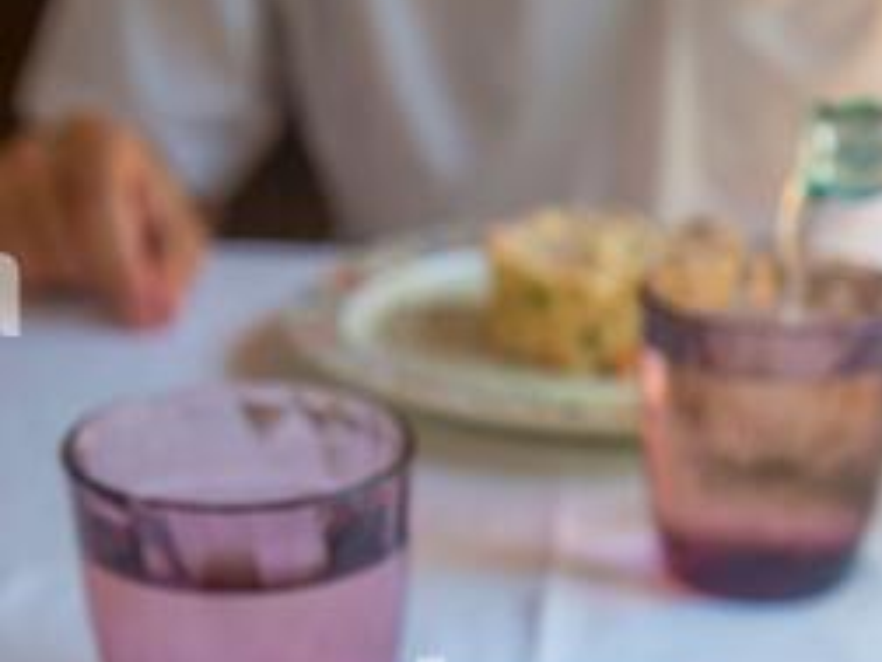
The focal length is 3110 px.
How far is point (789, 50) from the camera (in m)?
1.292
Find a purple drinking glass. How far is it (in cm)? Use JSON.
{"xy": [243, 583], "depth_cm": 71.0}
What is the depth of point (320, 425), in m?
0.770
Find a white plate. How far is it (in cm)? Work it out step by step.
Position in the image: (442, 345)
Endpoints: (316, 292), (635, 432)
Size in the image = √((635 - 316)² + (432 - 292)²) = 348 px
Actual size ≈ 11.0 cm
Distance from the camera = focal length × actual size / size in the image = 3110 × 11.0 / 348 = 98.3 cm
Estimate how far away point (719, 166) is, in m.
1.320
